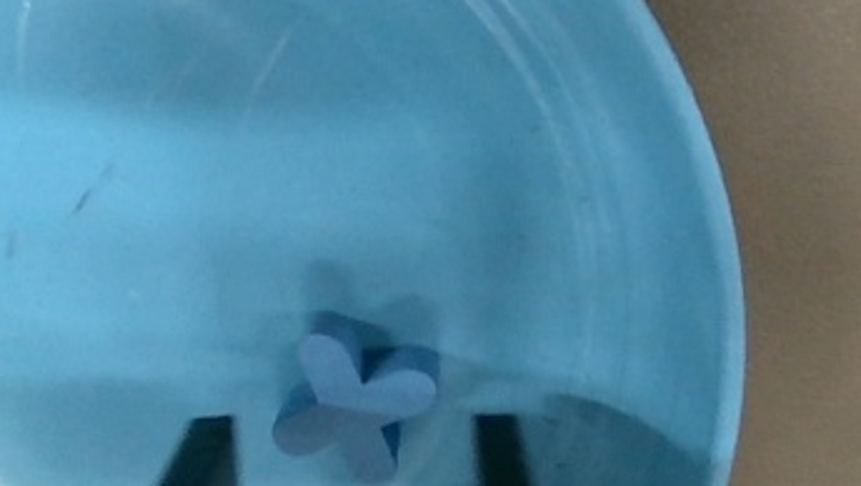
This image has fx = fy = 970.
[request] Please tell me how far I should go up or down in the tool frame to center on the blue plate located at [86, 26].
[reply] Up 2.9 inches.
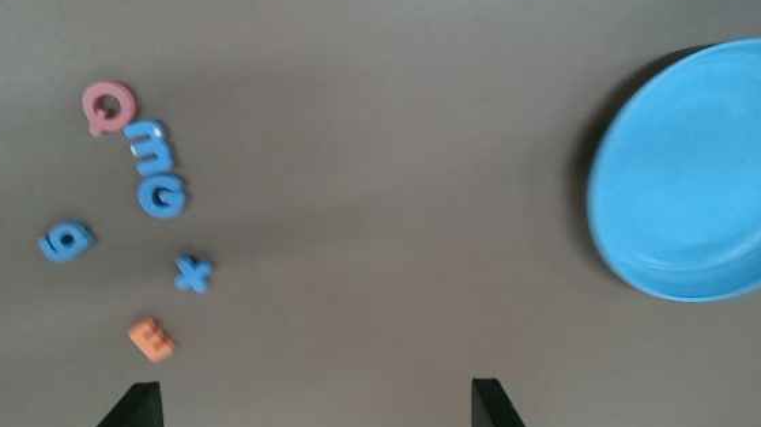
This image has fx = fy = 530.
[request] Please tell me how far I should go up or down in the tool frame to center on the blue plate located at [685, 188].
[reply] Up 1.5 inches.
